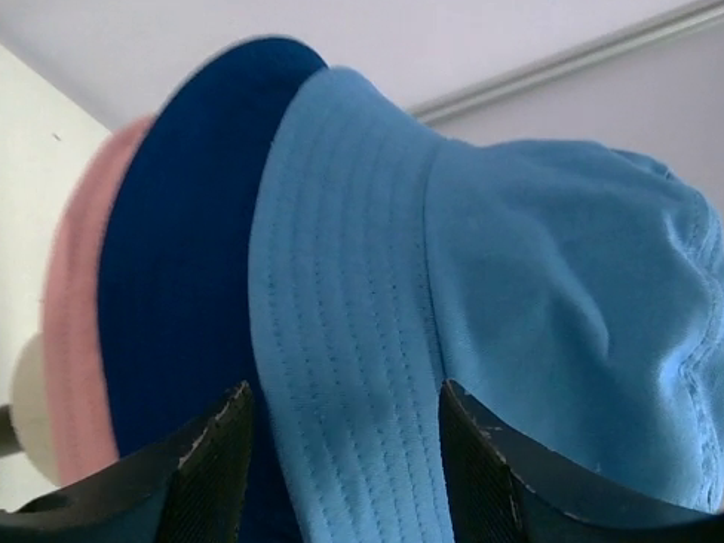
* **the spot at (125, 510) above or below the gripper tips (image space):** below
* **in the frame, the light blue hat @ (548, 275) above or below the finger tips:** above
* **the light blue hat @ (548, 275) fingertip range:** 6.7cm
